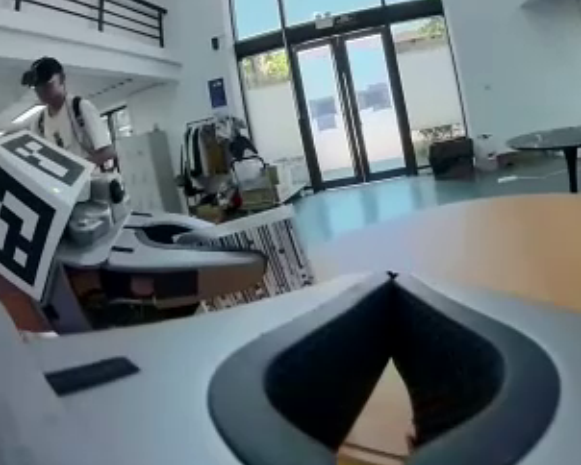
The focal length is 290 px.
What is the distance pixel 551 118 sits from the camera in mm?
2670

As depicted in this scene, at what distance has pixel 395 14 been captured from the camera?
3097mm

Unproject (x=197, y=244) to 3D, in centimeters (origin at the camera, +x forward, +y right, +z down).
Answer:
(22.5, -6.7, 1.0)

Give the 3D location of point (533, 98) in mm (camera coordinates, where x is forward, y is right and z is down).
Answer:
(2672, 3210, -1646)

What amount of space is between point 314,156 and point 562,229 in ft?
13.546

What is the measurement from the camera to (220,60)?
412.6 centimetres

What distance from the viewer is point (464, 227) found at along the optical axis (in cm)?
55.3

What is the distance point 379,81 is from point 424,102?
28.53 inches

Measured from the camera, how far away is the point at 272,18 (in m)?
3.750

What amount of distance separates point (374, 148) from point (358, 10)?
6.881 ft

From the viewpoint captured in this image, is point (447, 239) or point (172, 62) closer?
point (447, 239)

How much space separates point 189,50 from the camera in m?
4.247

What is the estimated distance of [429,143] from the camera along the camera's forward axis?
3.659 m

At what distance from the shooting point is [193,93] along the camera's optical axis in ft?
14.677

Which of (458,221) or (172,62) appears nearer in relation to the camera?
(458,221)

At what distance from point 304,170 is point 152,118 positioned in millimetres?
2838

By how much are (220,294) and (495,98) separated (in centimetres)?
417.8

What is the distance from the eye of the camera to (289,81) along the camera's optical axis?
4038 millimetres

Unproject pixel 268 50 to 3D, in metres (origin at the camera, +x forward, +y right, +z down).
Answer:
(3.968, -0.493, -2.678)

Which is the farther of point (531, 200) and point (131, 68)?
point (131, 68)

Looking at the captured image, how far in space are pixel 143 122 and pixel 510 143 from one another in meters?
5.559

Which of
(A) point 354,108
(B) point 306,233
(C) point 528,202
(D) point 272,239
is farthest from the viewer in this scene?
(A) point 354,108

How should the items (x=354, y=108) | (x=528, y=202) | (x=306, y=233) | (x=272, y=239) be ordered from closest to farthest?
1. (x=272, y=239)
2. (x=528, y=202)
3. (x=306, y=233)
4. (x=354, y=108)
